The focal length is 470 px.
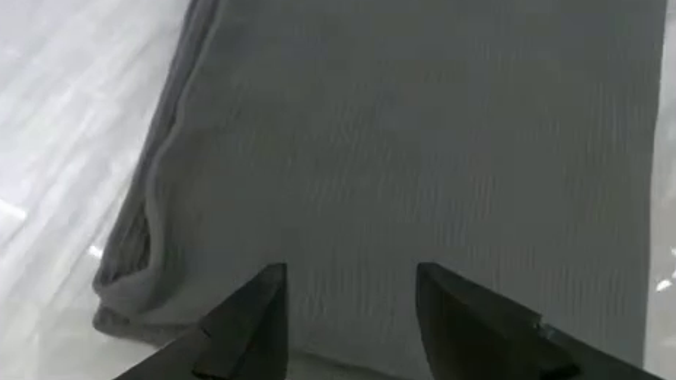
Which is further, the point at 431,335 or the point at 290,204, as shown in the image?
the point at 290,204

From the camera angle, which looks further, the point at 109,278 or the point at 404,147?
the point at 404,147

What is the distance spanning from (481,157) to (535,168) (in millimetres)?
32

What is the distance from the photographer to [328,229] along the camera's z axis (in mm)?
194

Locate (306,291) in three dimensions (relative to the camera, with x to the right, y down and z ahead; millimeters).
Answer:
(-13, 40, 185)

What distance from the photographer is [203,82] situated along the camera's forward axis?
7.58 inches

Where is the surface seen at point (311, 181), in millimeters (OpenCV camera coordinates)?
(-11, -3, 195)

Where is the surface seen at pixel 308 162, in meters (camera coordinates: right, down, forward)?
(-0.013, -0.011, 0.197)

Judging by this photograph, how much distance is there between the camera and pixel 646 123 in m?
0.278

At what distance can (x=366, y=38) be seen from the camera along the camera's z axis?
0.223 m

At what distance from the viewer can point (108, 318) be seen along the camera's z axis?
16.3cm

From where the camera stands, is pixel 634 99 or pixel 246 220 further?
pixel 634 99

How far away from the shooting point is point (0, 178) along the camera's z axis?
163mm

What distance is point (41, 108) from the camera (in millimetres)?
173

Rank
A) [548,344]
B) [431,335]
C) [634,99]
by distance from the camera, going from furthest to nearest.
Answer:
[634,99] → [431,335] → [548,344]

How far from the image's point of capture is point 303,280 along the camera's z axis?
186mm

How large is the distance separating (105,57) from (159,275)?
9.1 cm

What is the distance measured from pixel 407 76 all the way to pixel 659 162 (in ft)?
0.574

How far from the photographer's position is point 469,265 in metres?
0.216

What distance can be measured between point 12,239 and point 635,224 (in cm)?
29.9

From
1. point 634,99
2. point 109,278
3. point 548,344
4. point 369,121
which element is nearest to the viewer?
point 548,344

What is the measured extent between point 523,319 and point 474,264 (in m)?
0.144

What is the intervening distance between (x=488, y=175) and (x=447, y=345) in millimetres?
154
